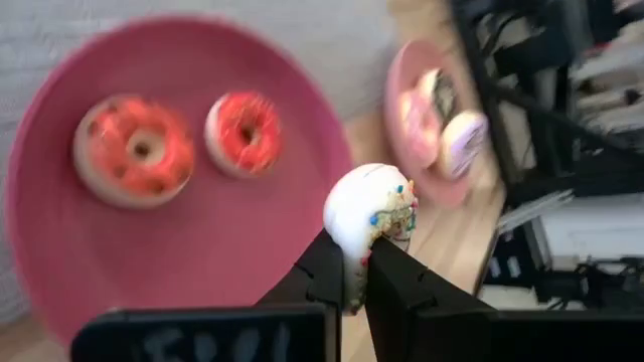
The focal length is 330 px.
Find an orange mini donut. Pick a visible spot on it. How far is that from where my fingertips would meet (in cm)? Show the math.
Where the fingertips would meet: at (355, 241), depth ≈ 11.0 cm
Orange mini donut: at (133, 139), depth ≈ 15.0 cm
Forward = object depth − fingertip depth = 15.0 − 11.0 = 4.0 cm
Right of the fingertips ≈ -9.9 cm
Down from the fingertips ≈ -4.0 cm
Total distance = √(forward² + right² + down²) = √(4.0² + (-9.9)² + (-4.0)²) = 11.4 cm
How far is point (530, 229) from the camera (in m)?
0.689
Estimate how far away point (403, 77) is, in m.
0.368
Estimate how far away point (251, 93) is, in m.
0.230
